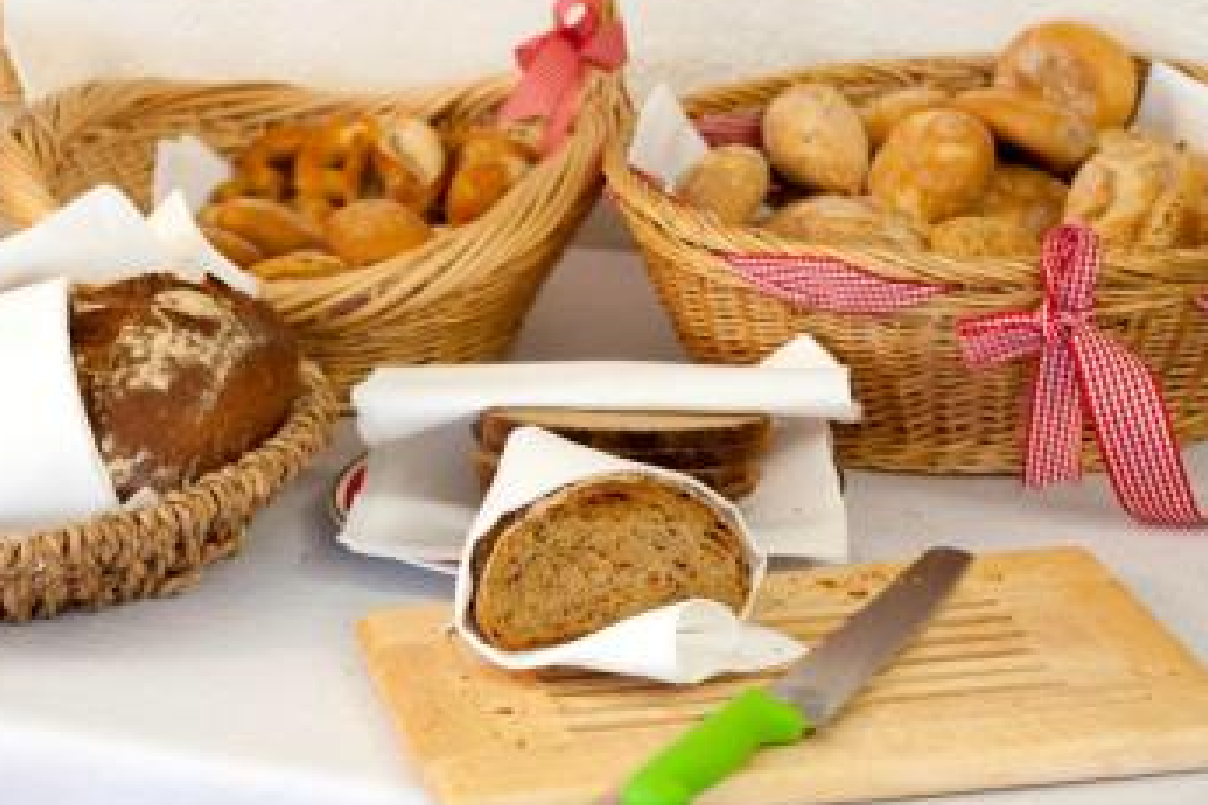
- the wicker basket seen at (922, 337) depth value: 1.87 m
- additional distance the red checkered ribbon bow seen at (1087, 390) beyond the bread knife seen at (793, 694): 0.24 m
- the red checkered ribbon bow seen at (1087, 390) distance from the bread knife seen at (793, 694): 0.33 m
- the basket of bread rolls seen at (971, 232) depth value: 1.92 m
- depth reading for the point at (22, 579): 1.71 m
- farther from lens, the point at (726, 663) or the point at (992, 414): the point at (992, 414)
